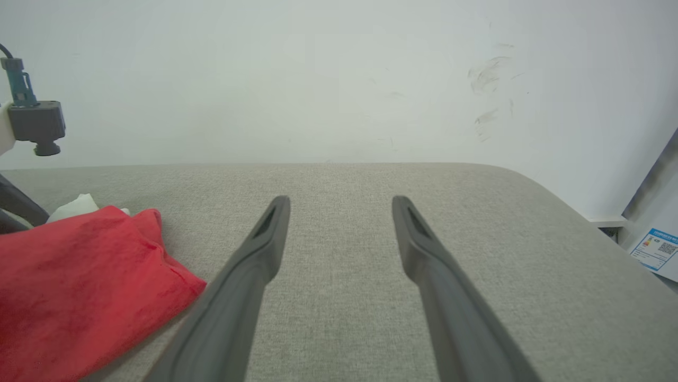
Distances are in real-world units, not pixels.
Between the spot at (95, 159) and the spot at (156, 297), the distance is 66.1 centimetres.
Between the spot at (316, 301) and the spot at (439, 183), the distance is 24.3 centimetres.
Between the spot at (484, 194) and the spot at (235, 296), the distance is 34.8 centimetres.
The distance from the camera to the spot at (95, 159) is 60.8 centimetres.
